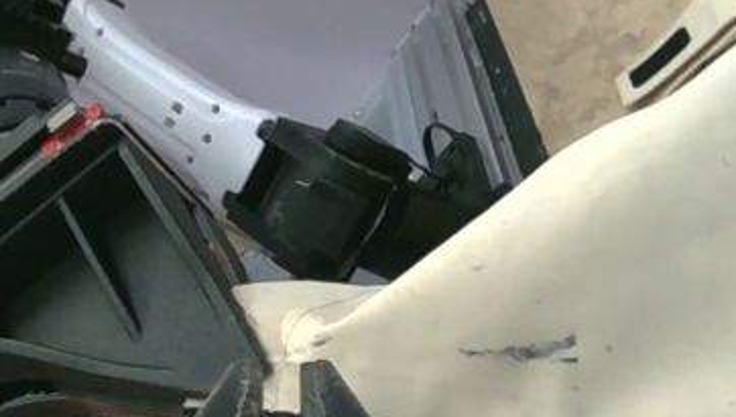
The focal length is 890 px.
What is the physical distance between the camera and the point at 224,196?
20.16 inches

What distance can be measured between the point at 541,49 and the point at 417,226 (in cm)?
18.5

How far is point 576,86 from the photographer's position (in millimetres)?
575

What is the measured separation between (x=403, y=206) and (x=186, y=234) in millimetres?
323

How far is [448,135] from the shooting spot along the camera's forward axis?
0.663 meters

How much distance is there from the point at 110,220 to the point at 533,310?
10.8 centimetres

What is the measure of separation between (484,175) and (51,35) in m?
0.337

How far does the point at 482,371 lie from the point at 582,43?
1.466ft

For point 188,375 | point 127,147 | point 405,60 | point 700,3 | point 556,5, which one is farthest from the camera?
point 405,60

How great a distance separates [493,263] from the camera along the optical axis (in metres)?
0.192

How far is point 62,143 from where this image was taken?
0.226m

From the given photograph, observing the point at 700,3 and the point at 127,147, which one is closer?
the point at 127,147

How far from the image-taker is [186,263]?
20.3 cm

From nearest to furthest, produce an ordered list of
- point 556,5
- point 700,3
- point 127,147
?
point 127,147
point 700,3
point 556,5

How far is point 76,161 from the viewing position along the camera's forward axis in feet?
0.734

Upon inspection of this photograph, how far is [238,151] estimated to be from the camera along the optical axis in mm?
510

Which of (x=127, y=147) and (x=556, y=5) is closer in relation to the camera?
(x=127, y=147)

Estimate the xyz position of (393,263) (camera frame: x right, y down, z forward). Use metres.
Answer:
(0.014, 0.032, 0.526)

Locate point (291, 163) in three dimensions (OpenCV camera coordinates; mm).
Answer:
(-44, -25, 494)

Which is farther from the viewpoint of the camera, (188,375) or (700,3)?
(700,3)

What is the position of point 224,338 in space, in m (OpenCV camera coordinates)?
(-0.030, 0.027, 0.184)

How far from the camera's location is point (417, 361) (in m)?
0.177

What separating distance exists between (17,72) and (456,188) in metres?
0.355
